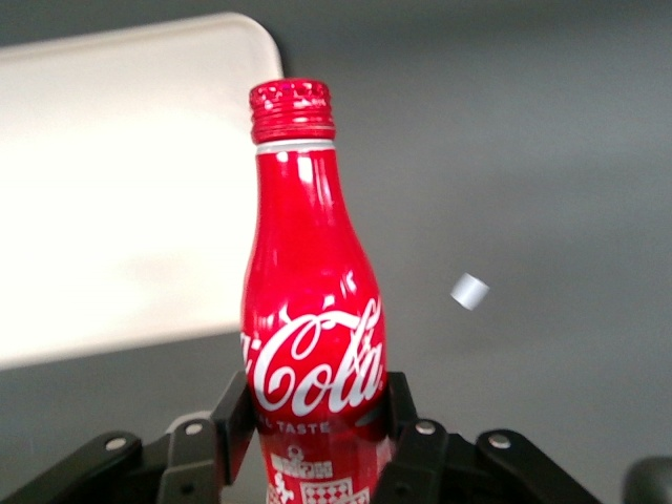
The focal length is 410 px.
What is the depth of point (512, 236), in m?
0.385
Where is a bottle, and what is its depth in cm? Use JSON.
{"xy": [313, 320], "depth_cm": 11.8}
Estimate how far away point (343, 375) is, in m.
0.123
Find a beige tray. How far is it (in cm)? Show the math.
Position in the image: (129, 177)
Edges: (140, 28), (140, 344)
Size in pixels = 344 - 28 = 316 px
Real size: about 28.1 cm
Distance = focal length * real size / size in pixels = 410 * 28.1 / 316 = 36.5 cm
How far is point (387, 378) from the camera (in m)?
0.139
